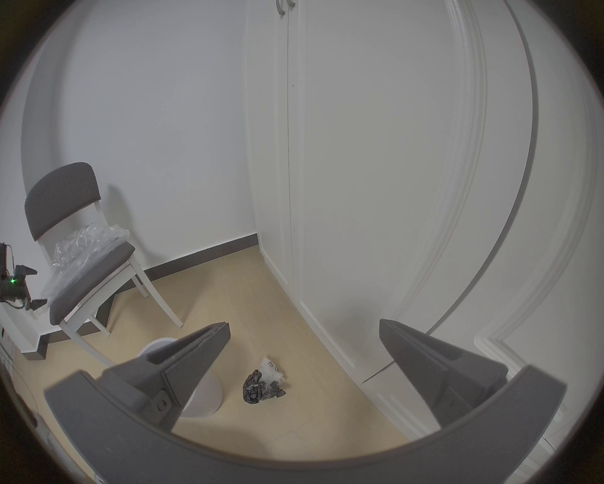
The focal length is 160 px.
Distance of the spot at 265,297 from the lens?
Answer: 77.7 cm.
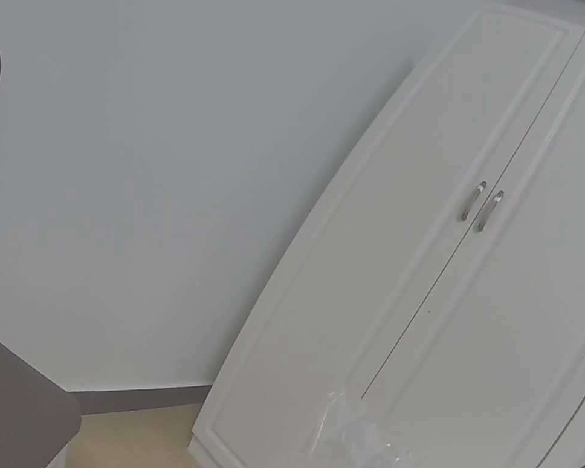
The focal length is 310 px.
Distance of the spot at 345,49 from the lens?
Answer: 93.8 cm.
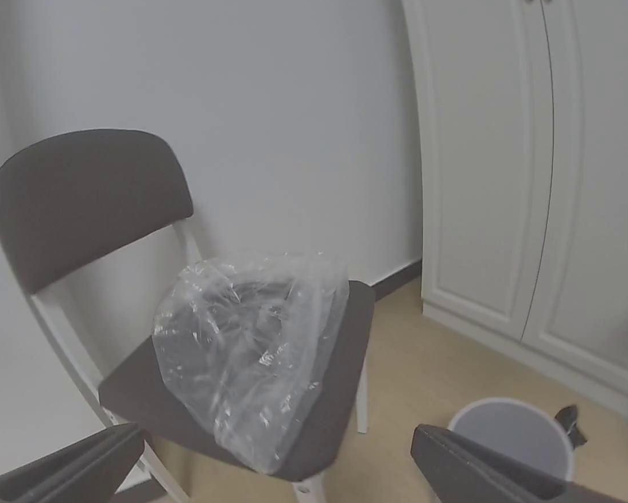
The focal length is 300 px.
Distance of the spot at 280,329 from the lens?
Answer: 37.3 cm.
